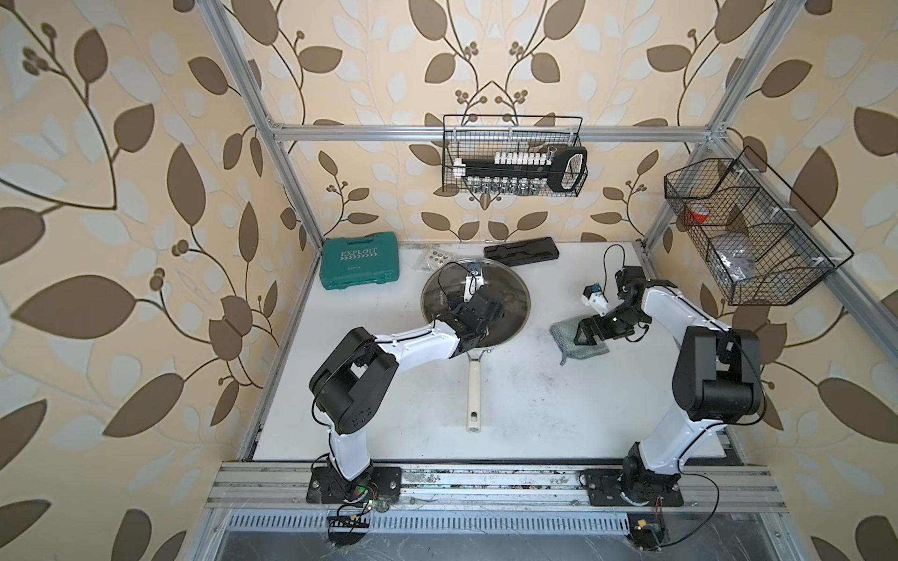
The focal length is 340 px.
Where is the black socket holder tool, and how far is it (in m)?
(560, 169), 0.851 m
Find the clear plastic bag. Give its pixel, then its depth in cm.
(739, 263), 73.7 cm
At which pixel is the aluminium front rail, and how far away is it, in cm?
(239, 485), 76.5 cm
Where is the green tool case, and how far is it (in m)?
(373, 256), 1.125 m
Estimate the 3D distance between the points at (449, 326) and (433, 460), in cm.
36.4
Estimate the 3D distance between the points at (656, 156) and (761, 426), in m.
0.736
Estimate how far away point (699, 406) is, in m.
0.494
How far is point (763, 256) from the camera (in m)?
0.748
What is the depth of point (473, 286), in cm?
78.4
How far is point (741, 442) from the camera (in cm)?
85.5
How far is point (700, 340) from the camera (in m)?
0.497
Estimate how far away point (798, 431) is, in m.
0.711
